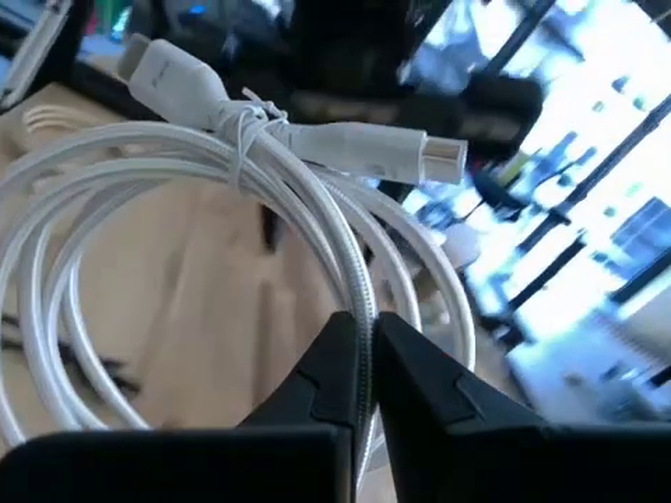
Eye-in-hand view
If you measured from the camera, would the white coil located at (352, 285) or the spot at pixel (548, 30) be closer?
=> the white coil located at (352, 285)
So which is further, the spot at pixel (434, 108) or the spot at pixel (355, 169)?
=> the spot at pixel (434, 108)
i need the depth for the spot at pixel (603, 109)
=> roughly 373.0 cm
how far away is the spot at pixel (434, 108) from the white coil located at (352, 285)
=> roughly 13.1 cm
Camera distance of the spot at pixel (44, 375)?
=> roughly 13.5 cm
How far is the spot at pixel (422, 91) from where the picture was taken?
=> roughly 21.3 cm
